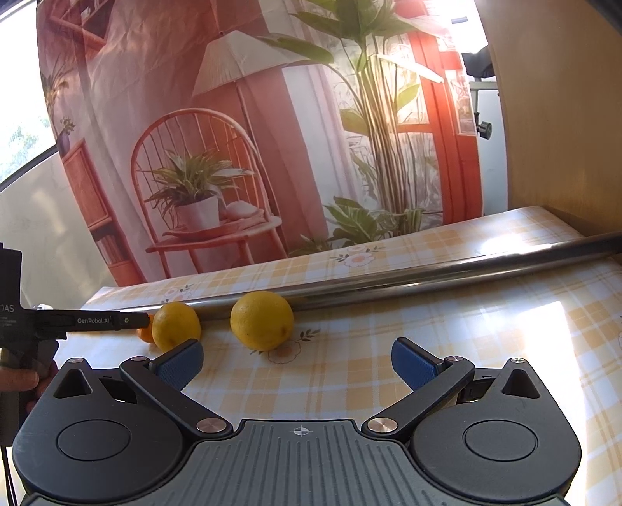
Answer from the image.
what depth is the orange at pixel (145, 335) at
Give it in centimeters. Answer in a sentence.
The camera is separated from the orange at pixel (145, 335) by 31.2 centimeters.
For point (409, 83) and point (163, 401), how much farther from the camera is the first in centimeters? Answer in a sentence.
The range offset of point (409, 83) beyond point (163, 401) is 40.3 centimeters.
Please estimate how far point (492, 389) lies from the orange at pixel (145, 335). Give it in centimeters. Answer in a sentence.
Between point (492, 389) and the orange at pixel (145, 335), the distance is 34.8 centimeters.
Is point (113, 259) nearer than 220 centimeters to the camera or not?
yes
From where this photo was taken, how far away is point (545, 231) in centimeters? Answer in a sentence.
The estimated depth of point (545, 231) from the camera is 28.3 centimeters.
checking depth order, point (492, 389) or point (251, 398) nearer the camera? Answer in a sentence.
In the comparison between point (492, 389) and point (251, 398), the closer to the camera is point (492, 389).
Find the depth of point (404, 370). Give it in centimeters. Answer in a sentence.
Relative to the camera, point (404, 370) sits at a depth of 11.5 centimeters.
